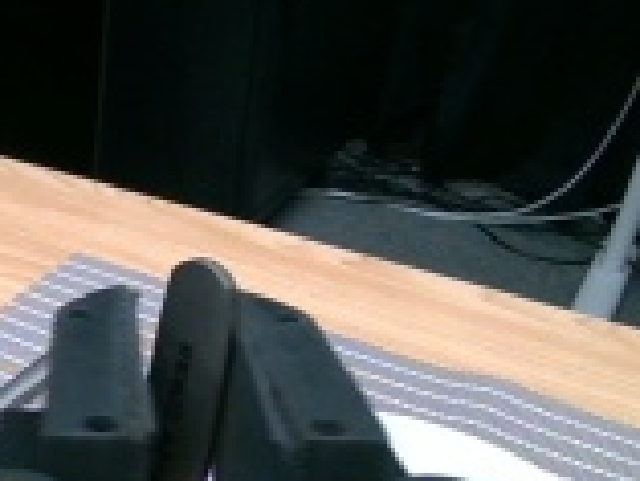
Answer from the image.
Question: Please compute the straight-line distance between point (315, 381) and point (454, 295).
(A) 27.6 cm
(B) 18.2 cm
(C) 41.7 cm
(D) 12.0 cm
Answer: (C)

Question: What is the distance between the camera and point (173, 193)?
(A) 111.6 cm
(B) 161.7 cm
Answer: (B)

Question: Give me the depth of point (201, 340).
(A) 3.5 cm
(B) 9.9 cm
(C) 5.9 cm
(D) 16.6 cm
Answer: (B)

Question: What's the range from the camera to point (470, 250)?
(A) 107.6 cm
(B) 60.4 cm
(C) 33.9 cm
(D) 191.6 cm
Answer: (D)

